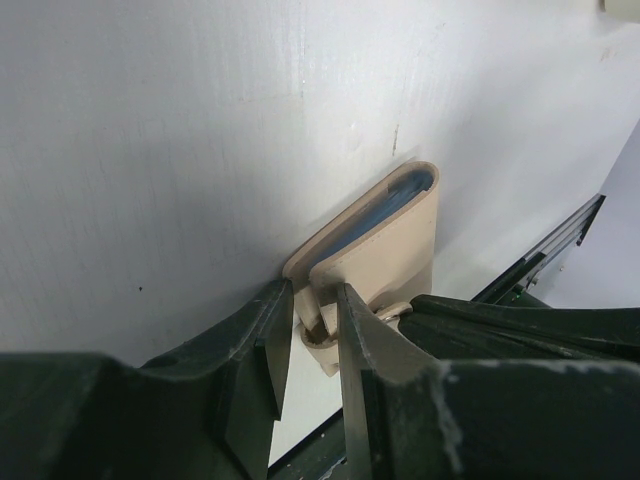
I'm trying to figure out if pixel (563, 215) or pixel (292, 379) is closer to the camera. Which?
Pixel (292, 379).
Pixel (625, 359) nearer to the lens than pixel (118, 61)? Return a boolean.
False
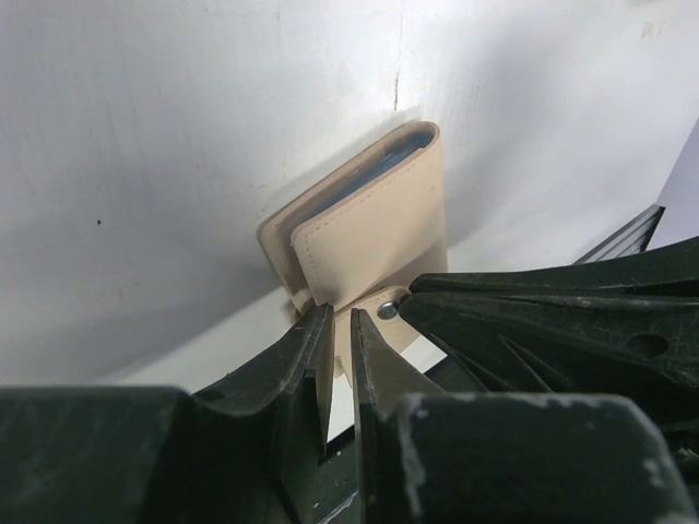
I'm trying to figure out if pixel (194, 162) or pixel (376, 386) is closer to the camera. Which?
Pixel (376, 386).
Pixel (641, 454) nearer to the lens than pixel (667, 335)? Return a boolean.
True
